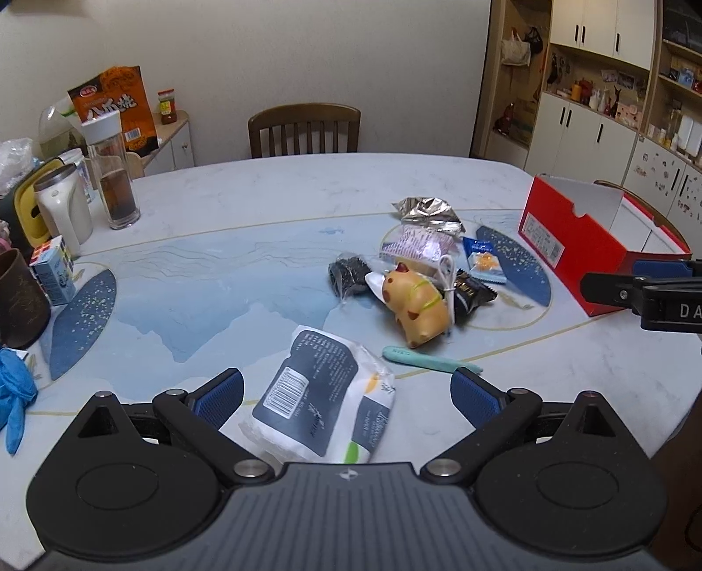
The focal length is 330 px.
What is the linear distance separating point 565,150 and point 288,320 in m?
2.640

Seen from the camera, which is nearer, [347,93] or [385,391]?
[385,391]

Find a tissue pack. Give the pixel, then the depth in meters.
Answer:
(324,400), 0.218 meters

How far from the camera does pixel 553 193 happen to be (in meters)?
0.397

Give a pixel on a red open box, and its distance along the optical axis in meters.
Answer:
(570, 245), 0.380 meters

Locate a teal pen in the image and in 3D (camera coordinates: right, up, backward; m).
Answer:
(432, 358), at (0.078, -0.061, -0.290)

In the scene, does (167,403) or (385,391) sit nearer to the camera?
(167,403)

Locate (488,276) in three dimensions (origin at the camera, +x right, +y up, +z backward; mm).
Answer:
(180, 21, -391)

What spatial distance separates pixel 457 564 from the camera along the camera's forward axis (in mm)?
35

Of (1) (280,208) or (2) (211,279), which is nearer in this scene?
(2) (211,279)

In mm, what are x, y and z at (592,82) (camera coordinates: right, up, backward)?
(2019, 1731, -1709)

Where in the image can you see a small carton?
[52,272]

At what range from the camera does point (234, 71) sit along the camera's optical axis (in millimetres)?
991

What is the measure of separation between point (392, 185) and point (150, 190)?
0.500 meters

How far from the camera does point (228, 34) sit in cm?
88.2

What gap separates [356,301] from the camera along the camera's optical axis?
1.170 ft

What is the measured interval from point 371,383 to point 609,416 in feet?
0.644

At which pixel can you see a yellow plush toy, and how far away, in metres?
(417, 307), 0.287 metres

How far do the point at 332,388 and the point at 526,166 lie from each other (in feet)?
9.811

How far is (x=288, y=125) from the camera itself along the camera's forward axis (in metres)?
1.164

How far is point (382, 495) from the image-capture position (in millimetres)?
52

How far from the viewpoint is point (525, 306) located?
1.190 ft
